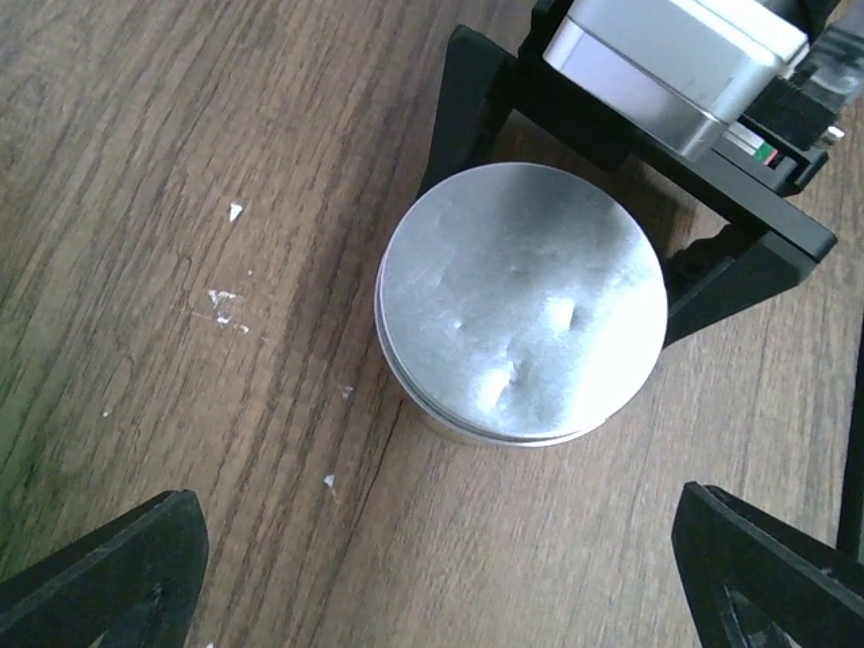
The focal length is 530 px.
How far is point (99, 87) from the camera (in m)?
0.23
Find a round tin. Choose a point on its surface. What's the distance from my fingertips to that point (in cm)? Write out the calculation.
Where the fingertips would meet: at (440, 521), depth ≈ 9.5 cm
Round tin: at (523, 304), depth ≈ 14.7 cm
Forward = object depth - fingertip depth = 14.7 - 9.5 = 5.2 cm
Right of the fingertips ≈ 2.3 cm
Down from the fingertips ≈ -4.1 cm
Total distance = √(forward² + right² + down²) = √(5.2² + 2.3² + (-4.1)²) = 7.0 cm
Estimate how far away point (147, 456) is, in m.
0.20
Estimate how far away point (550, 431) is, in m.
0.14
